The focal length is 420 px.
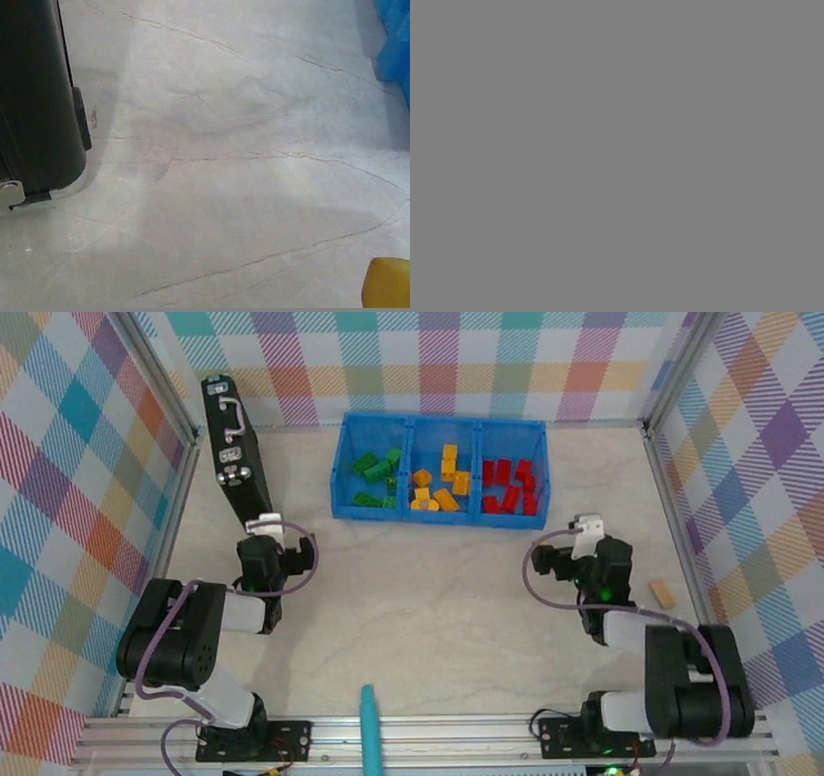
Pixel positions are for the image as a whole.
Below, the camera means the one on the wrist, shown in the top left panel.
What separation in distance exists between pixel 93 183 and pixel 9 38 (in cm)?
8.8

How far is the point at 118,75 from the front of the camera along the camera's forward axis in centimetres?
20.6

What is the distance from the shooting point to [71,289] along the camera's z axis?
0.473 feet

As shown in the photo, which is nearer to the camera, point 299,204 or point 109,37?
point 299,204

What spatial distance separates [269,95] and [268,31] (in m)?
0.050

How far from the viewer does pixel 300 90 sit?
21.2 centimetres

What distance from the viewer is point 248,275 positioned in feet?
0.509

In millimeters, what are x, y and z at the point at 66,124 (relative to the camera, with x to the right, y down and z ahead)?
(-43, -9, 125)

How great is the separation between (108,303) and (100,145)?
68mm

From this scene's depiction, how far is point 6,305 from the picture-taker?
13.8cm

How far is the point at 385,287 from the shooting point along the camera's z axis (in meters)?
0.093

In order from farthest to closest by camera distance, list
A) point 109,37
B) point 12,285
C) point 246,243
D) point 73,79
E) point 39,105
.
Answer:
point 109,37, point 73,79, point 246,243, point 12,285, point 39,105

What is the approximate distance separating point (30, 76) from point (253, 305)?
0.106 metres

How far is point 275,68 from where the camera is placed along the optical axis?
22.0 centimetres

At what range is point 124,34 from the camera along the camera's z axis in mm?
224

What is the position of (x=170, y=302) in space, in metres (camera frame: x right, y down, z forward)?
(-0.012, 0.051, 0.146)

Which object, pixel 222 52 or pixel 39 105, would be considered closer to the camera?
pixel 39 105

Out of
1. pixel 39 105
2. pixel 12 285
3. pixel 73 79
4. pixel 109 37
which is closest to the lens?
pixel 39 105

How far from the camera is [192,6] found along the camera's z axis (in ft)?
0.799

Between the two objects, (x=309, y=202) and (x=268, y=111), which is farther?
(x=268, y=111)

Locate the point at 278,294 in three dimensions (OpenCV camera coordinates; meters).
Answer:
(0.025, 0.049, 0.153)

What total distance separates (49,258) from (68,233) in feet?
0.038

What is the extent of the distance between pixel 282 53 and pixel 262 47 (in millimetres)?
11
